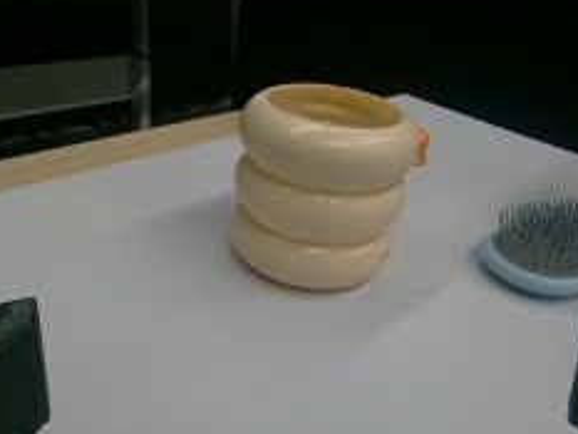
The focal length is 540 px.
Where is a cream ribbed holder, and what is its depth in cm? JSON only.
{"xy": [336, 145], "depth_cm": 27.1}
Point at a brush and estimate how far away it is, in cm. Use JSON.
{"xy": [564, 246], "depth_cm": 35.8}
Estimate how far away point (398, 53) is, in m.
1.355
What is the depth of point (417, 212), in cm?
44.1
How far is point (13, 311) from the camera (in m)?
0.081
